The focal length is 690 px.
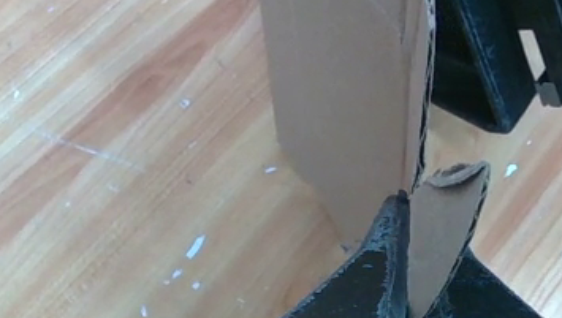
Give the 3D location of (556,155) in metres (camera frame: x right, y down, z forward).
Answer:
(0.115, -0.001, 0.272)

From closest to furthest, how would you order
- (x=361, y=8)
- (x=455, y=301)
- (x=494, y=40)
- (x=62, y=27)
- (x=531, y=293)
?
(x=455, y=301)
(x=361, y=8)
(x=494, y=40)
(x=531, y=293)
(x=62, y=27)

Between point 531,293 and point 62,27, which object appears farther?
point 62,27

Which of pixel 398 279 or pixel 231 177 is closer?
pixel 398 279

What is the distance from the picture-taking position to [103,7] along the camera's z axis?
0.277 m

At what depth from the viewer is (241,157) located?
0.262 metres

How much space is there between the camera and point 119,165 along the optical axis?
0.257 metres

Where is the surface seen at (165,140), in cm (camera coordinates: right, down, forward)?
(-4.0, -0.7, 26.2)

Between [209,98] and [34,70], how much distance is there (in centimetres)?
6.1

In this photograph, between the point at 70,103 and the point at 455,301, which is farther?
the point at 70,103

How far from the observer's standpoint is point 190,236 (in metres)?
0.250

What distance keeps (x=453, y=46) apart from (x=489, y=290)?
12.1cm

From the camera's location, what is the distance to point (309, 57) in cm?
18.4

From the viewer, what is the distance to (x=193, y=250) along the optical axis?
9.80 inches

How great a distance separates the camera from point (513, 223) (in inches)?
10.28

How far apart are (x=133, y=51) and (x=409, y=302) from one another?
20.4cm

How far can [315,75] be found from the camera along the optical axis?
0.184 meters

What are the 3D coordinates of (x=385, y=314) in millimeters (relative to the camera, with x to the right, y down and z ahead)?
(13, 19, 86)

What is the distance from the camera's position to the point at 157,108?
0.869 feet

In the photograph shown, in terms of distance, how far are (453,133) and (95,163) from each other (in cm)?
13.4

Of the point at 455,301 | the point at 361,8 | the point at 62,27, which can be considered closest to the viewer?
the point at 455,301
